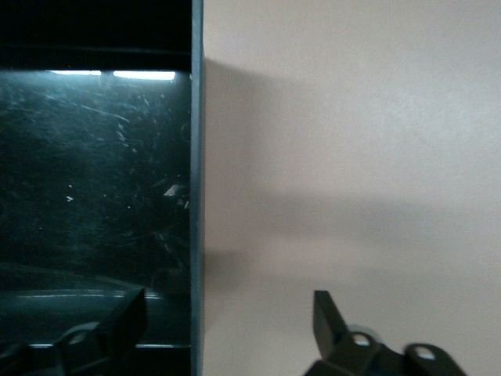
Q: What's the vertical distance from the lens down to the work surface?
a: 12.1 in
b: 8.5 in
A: b
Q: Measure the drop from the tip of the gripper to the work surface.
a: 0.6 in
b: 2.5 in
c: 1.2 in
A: b
